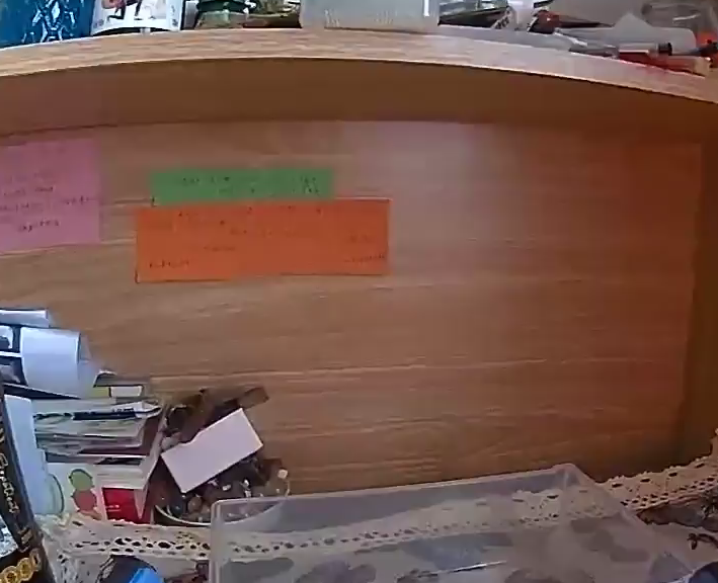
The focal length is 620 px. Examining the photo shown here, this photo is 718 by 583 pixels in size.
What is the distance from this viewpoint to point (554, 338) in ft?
1.814

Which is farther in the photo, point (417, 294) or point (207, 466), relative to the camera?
point (417, 294)

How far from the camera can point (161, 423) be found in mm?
449

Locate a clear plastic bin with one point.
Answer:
[457,577]

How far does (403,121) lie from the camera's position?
501 millimetres

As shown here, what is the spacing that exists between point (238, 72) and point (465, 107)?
18.4 cm

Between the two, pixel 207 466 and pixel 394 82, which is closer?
pixel 394 82

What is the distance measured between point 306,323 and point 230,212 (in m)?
0.111

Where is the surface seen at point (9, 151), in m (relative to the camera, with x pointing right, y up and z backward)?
(-0.288, 0.125, -0.447)

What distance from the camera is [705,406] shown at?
0.540 metres

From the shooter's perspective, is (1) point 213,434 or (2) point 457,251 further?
(2) point 457,251

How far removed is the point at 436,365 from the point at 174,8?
0.364m

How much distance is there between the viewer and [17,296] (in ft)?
1.535

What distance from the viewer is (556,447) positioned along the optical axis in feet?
1.861

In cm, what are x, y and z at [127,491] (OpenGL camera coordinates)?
(-16.5, -13.3, -39.6)

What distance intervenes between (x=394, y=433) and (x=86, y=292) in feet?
0.962

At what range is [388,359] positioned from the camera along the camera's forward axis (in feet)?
1.740

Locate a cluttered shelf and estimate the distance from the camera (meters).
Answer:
(274, 71), 0.303 meters

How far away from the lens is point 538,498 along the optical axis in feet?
1.369
